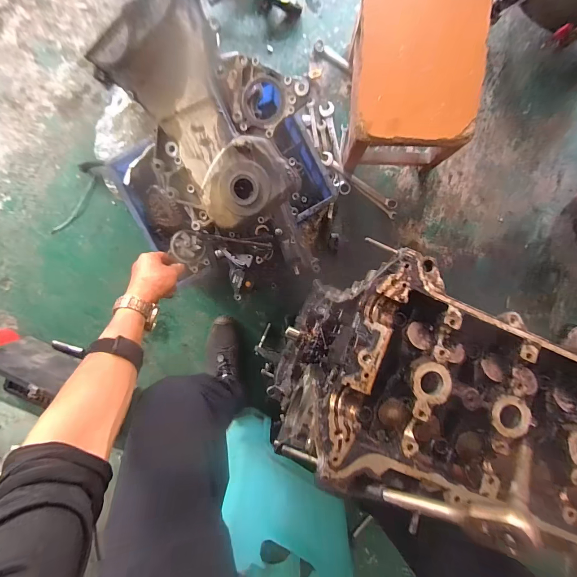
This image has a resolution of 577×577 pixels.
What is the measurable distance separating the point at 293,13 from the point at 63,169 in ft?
2.264

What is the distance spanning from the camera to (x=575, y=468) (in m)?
0.317

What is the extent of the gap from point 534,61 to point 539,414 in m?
0.837

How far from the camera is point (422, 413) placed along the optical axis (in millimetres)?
309

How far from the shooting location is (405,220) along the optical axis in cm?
82.6

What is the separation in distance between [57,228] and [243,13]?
2.314ft

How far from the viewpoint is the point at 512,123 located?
0.797 m

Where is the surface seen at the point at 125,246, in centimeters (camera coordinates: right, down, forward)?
(-42.2, -10.7, 81.9)

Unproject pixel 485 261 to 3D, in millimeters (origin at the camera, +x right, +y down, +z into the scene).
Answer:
(517, -70, 831)

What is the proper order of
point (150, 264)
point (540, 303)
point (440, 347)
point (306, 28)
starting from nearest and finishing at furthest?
point (440, 347) < point (150, 264) < point (306, 28) < point (540, 303)

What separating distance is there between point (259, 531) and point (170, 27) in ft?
2.908

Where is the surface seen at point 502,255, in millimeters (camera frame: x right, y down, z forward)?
(562, -88, 831)

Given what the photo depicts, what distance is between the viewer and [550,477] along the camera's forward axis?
0.327 metres

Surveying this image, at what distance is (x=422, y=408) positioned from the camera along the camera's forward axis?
0.309 meters

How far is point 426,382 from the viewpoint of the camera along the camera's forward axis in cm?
34.1

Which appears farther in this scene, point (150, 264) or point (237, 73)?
point (237, 73)

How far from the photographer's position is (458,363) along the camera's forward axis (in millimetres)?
332

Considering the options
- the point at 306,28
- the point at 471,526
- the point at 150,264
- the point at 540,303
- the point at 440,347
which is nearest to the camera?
the point at 471,526

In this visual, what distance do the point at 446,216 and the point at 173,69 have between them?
2.310ft

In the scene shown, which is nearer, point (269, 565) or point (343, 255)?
point (269, 565)

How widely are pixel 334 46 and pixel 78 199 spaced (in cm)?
74.4

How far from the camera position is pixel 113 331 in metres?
0.392

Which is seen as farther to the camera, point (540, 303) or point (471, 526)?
point (540, 303)
